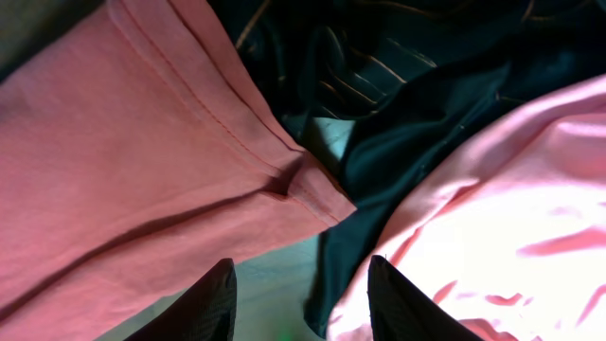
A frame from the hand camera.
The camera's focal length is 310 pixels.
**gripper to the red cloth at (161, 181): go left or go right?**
left

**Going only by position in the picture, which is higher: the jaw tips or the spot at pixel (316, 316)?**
the jaw tips

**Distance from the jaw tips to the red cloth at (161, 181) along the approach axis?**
about 6.5 cm

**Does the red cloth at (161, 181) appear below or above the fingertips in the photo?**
above

